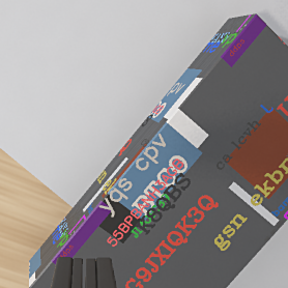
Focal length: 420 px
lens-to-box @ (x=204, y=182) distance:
0.24 metres.
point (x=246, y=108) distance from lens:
0.23 metres.
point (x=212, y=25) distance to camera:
0.25 metres.
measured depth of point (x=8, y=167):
0.24 metres.
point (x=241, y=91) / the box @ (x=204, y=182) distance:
0.05 metres.
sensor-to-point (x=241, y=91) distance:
0.23 metres.
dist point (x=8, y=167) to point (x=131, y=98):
0.08 metres.
